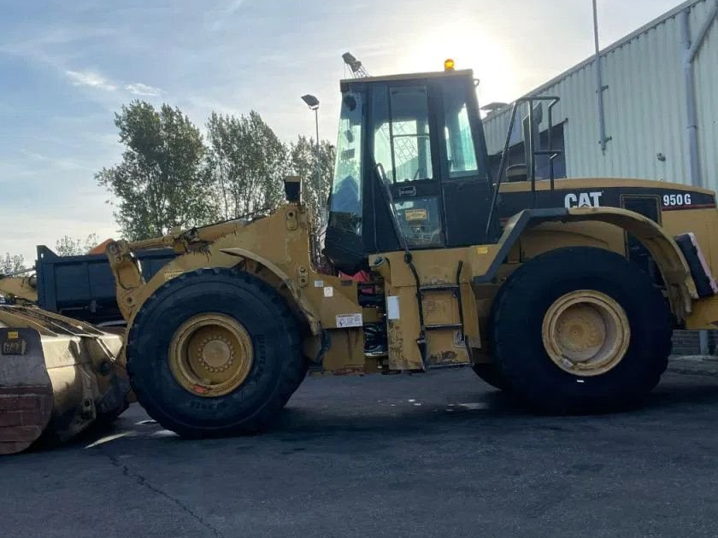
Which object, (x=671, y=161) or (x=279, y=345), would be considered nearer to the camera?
(x=279, y=345)

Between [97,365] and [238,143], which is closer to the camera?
[97,365]

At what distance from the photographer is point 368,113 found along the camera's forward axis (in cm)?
772

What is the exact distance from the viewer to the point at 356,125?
7807mm

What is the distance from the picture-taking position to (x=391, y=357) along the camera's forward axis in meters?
7.36

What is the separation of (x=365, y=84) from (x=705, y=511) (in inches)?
196

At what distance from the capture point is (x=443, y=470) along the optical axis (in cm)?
536

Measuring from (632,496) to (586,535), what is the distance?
76cm

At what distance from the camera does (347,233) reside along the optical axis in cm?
792

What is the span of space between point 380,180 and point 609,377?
2760 millimetres

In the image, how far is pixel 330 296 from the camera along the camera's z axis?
762 centimetres

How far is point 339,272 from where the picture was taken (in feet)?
26.8

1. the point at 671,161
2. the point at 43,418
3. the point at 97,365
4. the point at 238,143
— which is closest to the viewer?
the point at 43,418

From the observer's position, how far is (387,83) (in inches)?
305

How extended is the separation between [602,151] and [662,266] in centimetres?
762

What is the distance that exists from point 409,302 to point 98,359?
318 cm

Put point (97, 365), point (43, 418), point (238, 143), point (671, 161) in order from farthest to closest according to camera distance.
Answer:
point (238, 143) > point (671, 161) > point (97, 365) > point (43, 418)

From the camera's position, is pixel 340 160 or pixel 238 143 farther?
pixel 238 143

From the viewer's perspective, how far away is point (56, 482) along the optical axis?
5572 millimetres

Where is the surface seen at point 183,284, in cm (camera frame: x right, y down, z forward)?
(-156, 14, 724)

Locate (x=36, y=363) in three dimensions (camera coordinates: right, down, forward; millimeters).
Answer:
(-2687, 786, 6754)

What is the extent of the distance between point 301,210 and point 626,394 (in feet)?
11.2

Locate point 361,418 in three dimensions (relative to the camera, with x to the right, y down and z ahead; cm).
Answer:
(3, 152, 827)
